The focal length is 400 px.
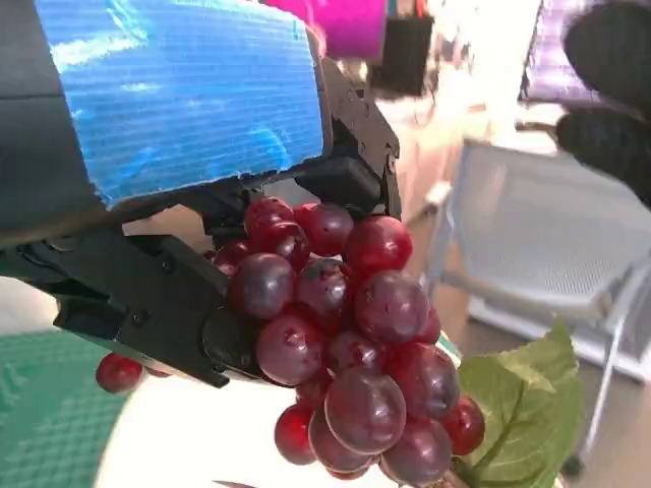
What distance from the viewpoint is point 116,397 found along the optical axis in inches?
11.70

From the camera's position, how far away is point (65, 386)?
301 millimetres

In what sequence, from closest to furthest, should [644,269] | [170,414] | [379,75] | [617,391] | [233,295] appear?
[233,295] → [170,414] → [644,269] → [617,391] → [379,75]

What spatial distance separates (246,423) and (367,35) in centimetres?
164.8

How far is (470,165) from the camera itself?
0.90m

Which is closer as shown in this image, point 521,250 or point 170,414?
point 170,414

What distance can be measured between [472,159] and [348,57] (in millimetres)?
965

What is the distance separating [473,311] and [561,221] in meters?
0.82

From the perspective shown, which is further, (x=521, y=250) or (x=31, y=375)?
(x=521, y=250)

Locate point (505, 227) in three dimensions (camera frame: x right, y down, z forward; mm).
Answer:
(426, -46, 935)

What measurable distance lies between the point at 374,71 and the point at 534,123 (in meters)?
0.88

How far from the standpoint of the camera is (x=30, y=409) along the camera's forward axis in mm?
281

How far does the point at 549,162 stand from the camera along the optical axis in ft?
2.70

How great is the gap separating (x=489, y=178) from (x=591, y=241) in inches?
10.13

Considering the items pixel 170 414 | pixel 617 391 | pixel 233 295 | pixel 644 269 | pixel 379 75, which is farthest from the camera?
pixel 379 75

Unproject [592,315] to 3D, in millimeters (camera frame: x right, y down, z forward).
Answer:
(643, 166, 946)

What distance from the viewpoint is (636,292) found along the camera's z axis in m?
0.88

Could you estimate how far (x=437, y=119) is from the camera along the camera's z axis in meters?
2.11

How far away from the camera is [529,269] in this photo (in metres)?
0.96

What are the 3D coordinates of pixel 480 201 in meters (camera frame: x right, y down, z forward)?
(0.366, -0.105, 0.931)

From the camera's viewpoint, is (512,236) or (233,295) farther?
(512,236)

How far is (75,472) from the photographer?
9.64 inches
